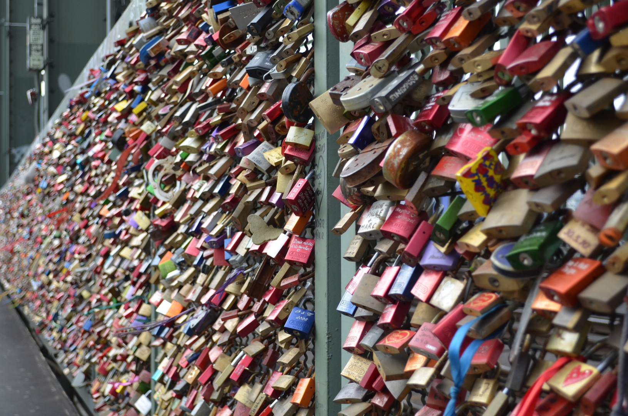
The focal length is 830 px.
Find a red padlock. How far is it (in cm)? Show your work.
Position in the image: (301, 196)
Edge pixels: (297, 215), (313, 146)
Apparent size = sqrt((313 - 297)^2 + (215 - 146)^2) = 71 px
Actual size: about 8.2 cm
Distance from the camera = focal length * actual size / apparent size = 830 * 8.2 / 71 = 95.9 cm
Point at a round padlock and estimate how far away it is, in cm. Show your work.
Position in the image: (406, 158)
Edge pixels: (393, 184), (419, 131)
Apparent size = sqrt((419 - 393)^2 + (184 - 131)^2) = 59 px
Actual size: about 5.2 cm
Distance from the camera = focal length * actual size / apparent size = 830 * 5.2 / 59 = 73.2 cm
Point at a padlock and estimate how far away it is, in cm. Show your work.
Position in the image: (577, 378)
Edge pixels: (553, 390), (616, 357)
Apparent size = sqrt((616 - 553)^2 + (390 - 357)^2) = 71 px
Actual size: about 5.1 cm
Distance from the camera = focal length * actual size / apparent size = 830 * 5.1 / 71 = 59.6 cm
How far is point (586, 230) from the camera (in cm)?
59.1
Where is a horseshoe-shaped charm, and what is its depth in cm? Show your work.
Position in the image: (158, 182)
Edge pixels: (162, 159), (163, 200)
Apparent size = sqrt((163 - 162)^2 + (200 - 159)^2) = 41 px
Actual size: about 7.4 cm
Distance from the camera = focal length * actual size / apparent size = 830 * 7.4 / 41 = 149.8 cm
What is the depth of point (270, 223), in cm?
105.7
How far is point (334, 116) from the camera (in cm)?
89.5
